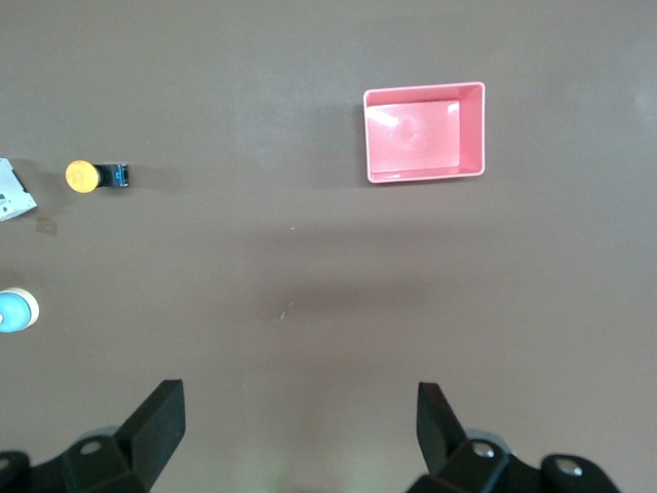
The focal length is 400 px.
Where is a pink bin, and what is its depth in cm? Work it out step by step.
Location: (423, 128)
Endpoints: (366, 136), (484, 128)
Size in pixels = √((484 - 366)² + (136 - 128)²) = 118 px
Real size ≈ 15.1 cm
Distance = focal length × real size / size in pixels = 400 × 15.1 / 118 = 51.2 cm
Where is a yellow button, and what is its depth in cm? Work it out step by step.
Location: (83, 177)
Endpoints: (66, 176), (100, 176)
Size in pixels = 100 - 66 = 34 px
Real size ≈ 4.0 cm
Distance = focal length × real size / size in pixels = 400 × 4.0 / 34 = 47.1 cm
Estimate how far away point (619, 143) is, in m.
0.548
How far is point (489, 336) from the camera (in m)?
0.608
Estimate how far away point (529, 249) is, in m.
0.579
